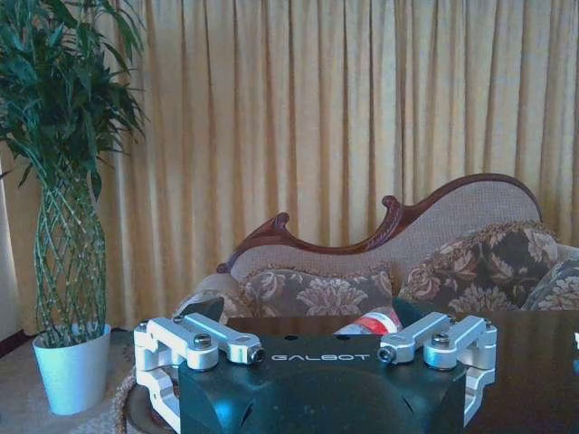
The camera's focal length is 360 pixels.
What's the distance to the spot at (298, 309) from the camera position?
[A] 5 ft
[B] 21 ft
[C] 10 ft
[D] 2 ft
[A] 5 ft
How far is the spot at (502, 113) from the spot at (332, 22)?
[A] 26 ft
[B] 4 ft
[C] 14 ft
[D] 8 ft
[B] 4 ft
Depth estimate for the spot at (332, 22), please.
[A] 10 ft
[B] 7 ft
[B] 7 ft
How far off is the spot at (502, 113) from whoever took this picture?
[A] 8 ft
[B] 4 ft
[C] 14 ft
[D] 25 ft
[A] 8 ft
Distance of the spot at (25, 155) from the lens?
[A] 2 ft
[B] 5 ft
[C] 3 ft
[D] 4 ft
[B] 5 ft
